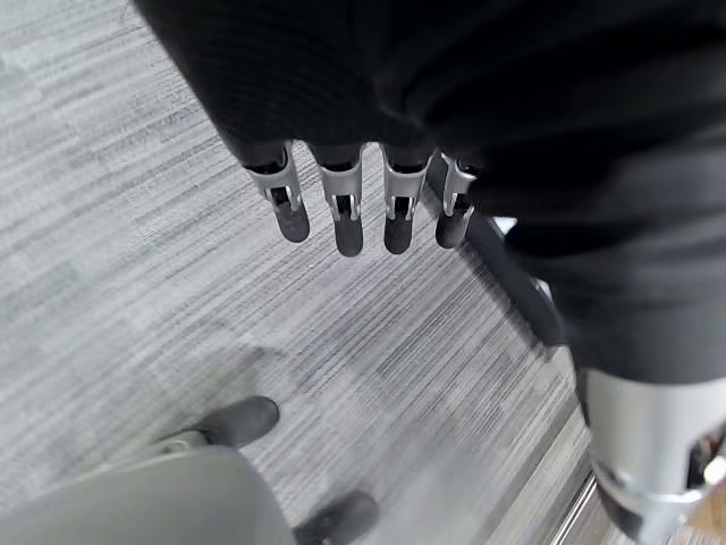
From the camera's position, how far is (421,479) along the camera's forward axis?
0.56 meters

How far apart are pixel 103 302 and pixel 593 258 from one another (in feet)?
1.81

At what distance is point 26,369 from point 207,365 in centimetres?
20.0

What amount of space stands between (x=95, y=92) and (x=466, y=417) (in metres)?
0.73

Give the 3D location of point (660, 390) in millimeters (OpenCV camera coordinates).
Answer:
(57, 19, 71)

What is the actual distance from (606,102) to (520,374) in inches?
26.38

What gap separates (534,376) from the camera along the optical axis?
2.165 ft

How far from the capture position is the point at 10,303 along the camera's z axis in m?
0.43

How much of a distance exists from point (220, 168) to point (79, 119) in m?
0.18

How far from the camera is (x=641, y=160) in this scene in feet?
0.17

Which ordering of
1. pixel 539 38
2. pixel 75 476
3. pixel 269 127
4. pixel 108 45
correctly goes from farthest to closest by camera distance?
1. pixel 108 45
2. pixel 75 476
3. pixel 269 127
4. pixel 539 38

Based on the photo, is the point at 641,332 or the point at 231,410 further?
the point at 231,410

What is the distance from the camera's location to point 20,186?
447 millimetres

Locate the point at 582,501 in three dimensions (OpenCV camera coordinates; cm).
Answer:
(29.5, 29.0, 49.6)

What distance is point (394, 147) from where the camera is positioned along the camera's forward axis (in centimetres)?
9.5

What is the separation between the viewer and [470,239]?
25.45 inches

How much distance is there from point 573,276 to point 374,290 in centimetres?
51.4

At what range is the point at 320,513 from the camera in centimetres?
51.0

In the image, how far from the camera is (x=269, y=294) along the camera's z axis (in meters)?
0.53

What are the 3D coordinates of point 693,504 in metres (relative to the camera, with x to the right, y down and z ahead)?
(0.075, 0.049, 0.082)

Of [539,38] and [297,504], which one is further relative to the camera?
[297,504]

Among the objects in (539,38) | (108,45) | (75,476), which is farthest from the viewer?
(108,45)

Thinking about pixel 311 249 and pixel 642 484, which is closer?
pixel 642 484
